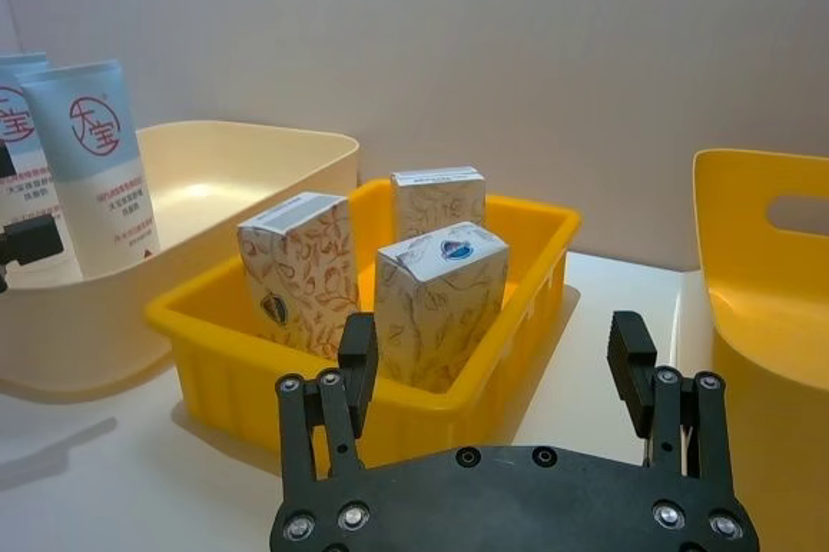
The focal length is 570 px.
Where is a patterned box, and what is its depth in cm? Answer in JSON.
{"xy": [297, 246], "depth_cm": 30.8}
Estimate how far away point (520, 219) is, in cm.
43.2
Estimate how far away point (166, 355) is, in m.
0.35
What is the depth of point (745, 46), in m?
0.42
